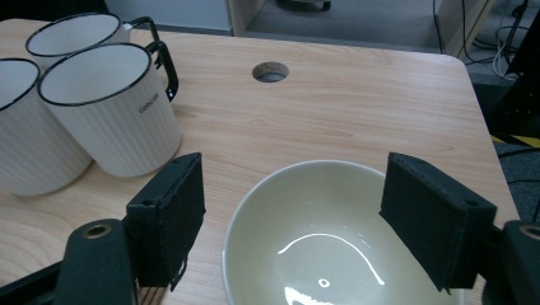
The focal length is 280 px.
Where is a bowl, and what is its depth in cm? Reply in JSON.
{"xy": [316, 252], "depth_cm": 20.3}
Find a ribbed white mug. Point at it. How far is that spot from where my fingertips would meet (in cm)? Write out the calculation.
Where the fingertips would meet: pixel (291, 168), depth ≈ 11.2 cm
Ribbed white mug: pixel (107, 112), depth ≈ 20.3 cm
Ahead = object depth - fingertip depth = 20.3 - 11.2 = 9.1 cm
Right of the fingertips ≈ -12.8 cm
Down from the fingertips ≈ -3.6 cm
Distance = sqrt(ahead^2 + right^2 + down^2) = sqrt(9.1^2 + (-12.8)^2 + (-3.6)^2) = 16.1 cm
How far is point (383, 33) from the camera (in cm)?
154.3
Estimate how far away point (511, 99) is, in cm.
109.0
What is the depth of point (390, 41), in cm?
149.0
